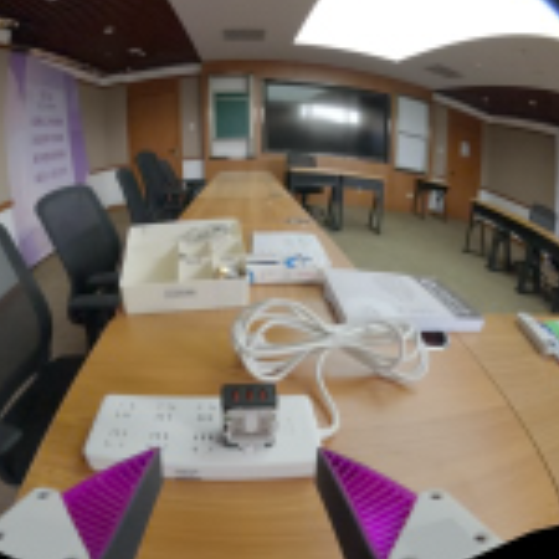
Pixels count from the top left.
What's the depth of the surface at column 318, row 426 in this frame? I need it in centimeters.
~31.6 cm
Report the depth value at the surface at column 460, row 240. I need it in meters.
~4.516 m
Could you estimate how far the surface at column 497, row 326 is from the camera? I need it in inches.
~21.6 in
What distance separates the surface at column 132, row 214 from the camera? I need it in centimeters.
~168.8 cm
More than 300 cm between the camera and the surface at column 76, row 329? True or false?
false
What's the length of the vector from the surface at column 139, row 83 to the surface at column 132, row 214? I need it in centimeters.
~449.7 cm
